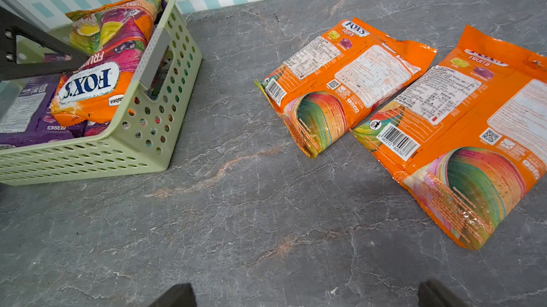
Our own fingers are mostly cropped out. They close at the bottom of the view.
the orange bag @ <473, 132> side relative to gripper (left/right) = Right
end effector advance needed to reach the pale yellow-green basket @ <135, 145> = 16.7 centimetres
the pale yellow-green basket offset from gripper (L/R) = Left 17.8 centimetres
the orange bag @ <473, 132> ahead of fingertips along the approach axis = 13.5 centimetres
